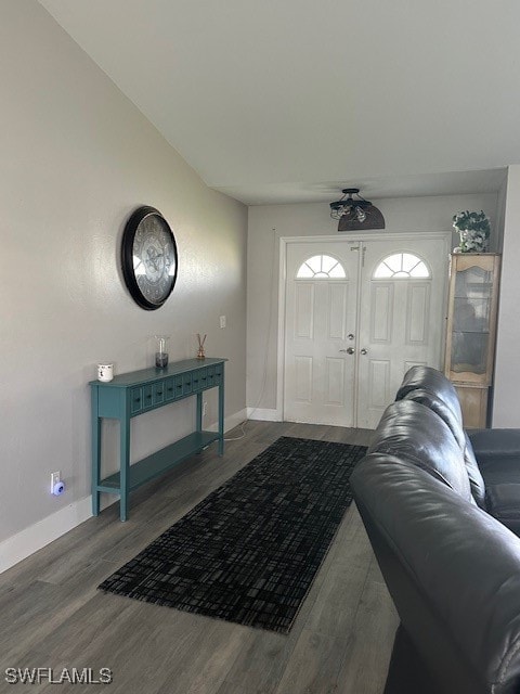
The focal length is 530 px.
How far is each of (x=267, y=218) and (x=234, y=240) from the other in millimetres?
524

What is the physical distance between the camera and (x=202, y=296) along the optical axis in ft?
15.9

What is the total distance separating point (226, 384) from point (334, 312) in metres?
1.36

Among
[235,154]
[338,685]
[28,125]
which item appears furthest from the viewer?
[235,154]

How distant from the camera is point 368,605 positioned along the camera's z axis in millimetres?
2445

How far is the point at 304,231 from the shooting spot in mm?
5652

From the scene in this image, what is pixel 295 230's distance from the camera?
570 centimetres

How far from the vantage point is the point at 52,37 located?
2.92 metres

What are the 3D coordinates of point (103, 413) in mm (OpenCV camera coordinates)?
(-966, 411, 3297)

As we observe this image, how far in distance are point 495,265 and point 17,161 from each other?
3.45 meters

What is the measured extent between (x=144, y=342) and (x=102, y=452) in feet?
2.83

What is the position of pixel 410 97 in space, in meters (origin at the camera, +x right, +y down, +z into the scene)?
(0.95, -1.58, 3.38)

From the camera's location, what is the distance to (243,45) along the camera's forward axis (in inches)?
121

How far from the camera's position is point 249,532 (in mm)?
3146

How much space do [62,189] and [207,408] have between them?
8.26 ft

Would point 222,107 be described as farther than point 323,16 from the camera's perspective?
Yes

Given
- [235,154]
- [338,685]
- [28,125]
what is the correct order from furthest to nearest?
[235,154] > [28,125] > [338,685]

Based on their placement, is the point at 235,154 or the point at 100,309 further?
the point at 235,154

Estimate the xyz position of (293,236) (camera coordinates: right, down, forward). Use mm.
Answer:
(353, -1176, 5711)

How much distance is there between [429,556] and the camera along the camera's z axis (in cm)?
99

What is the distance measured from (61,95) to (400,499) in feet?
9.48

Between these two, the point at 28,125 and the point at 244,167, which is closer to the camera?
the point at 28,125

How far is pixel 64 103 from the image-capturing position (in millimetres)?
3025
